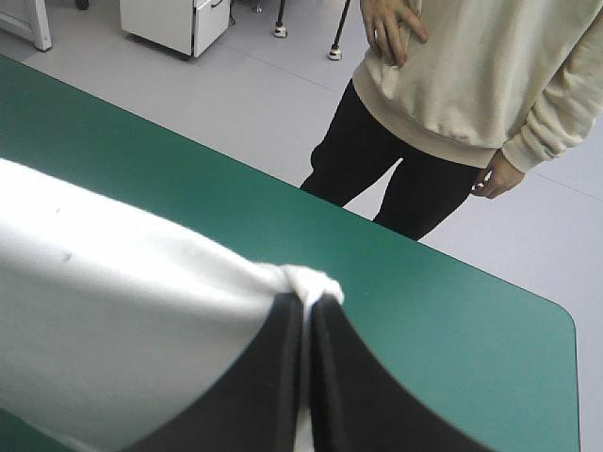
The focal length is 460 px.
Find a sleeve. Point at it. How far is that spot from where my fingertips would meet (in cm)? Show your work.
Where the fingertips would meet: pixel (305, 326), depth: about 12.2 cm
Sleeve: pixel (562, 117), depth: about 79.0 cm
Forward = object depth - fingertip depth = 79.0 - 12.2 = 66.8 cm
Right of the fingertips: about 43.9 cm
Down from the fingertips: about -17.8 cm
Straight-line distance = sqrt(forward^2 + right^2 + down^2) = sqrt(66.8^2 + 43.9^2 + (-17.8)^2) = 81.9 cm
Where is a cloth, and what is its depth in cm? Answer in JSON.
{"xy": [505, 75], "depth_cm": 75.6}
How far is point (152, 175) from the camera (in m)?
0.731
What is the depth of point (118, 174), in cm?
71.7
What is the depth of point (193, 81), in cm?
241.8
